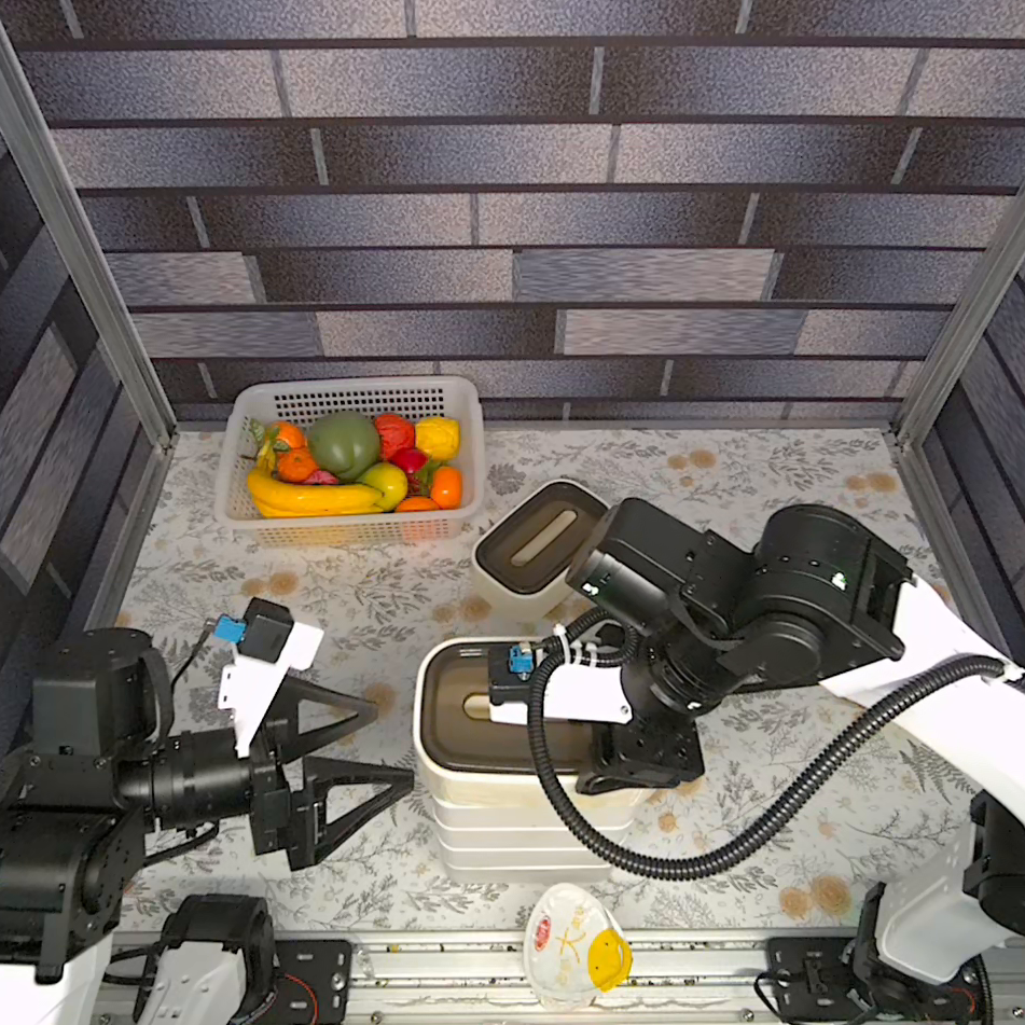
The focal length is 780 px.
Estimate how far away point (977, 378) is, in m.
1.12
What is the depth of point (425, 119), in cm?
91.5
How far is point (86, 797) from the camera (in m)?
0.44
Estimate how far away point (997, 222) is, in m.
1.01
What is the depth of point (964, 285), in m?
1.08
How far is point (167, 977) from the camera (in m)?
0.61
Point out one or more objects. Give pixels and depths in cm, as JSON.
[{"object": "yellow toy banana", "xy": [274, 497], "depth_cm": 101.4}, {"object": "aluminium rail", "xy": [433, 998], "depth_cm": 75.2}, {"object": "orange toy fruit", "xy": [447, 485], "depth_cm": 108.9}, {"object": "white plastic fruit basket", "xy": [456, 397], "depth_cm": 115.4}, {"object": "red toy pepper", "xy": [396, 433], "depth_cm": 113.4}, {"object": "yellow-green toy lemon", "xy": [389, 480], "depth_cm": 104.4}]
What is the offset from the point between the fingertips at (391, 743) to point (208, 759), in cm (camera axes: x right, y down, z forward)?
-10.6, -1.1, -6.7
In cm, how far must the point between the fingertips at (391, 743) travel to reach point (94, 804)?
19.1
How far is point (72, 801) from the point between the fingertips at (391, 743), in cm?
20.1
